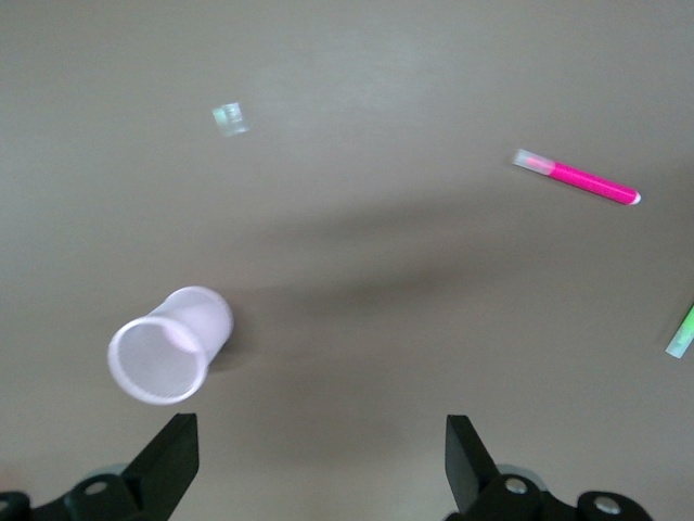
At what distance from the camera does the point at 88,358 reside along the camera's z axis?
50.2 cm

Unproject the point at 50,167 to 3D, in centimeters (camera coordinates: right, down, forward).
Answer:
(-31.0, -10.1, 43.0)

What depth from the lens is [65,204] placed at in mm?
442

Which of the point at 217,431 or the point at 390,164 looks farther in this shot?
the point at 217,431

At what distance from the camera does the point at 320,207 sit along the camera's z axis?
43.4 centimetres

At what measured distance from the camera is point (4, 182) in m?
0.44

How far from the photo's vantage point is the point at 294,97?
0.40 m

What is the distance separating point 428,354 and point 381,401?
84mm

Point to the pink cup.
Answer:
(169, 346)

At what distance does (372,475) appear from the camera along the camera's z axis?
0.54 m

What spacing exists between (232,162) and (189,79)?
0.09 m

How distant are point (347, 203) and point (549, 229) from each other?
0.690 ft

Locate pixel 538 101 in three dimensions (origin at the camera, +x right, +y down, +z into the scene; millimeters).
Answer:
(177, -154, 394)

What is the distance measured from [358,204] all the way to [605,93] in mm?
254

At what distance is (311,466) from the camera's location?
0.54 m

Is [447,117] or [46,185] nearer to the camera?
[447,117]

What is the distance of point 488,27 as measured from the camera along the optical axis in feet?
1.23
